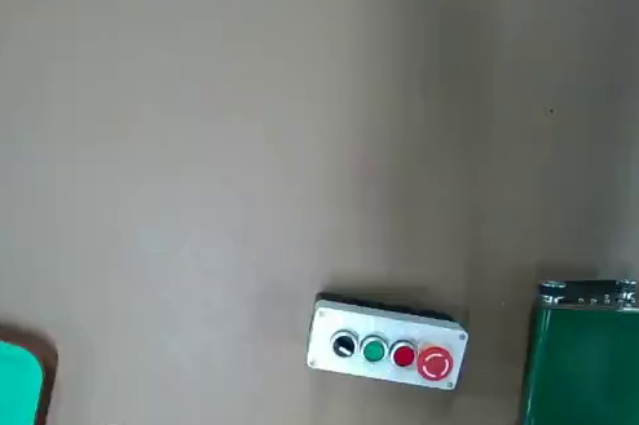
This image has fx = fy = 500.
Considering true physical size, which is larger: the small red button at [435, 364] or the control box at [360, 339]? Format: JSON -> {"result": "control box"}
What is the camera-frame offset (left/right, up/down, forward/back) of the control box at [360, 339] relative to the small red button at [435, 364]? Answer in centimetres. Count right and down and forward as positive. Format: JSON -> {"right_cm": -8.1, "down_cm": -2.7, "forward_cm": 0.9}
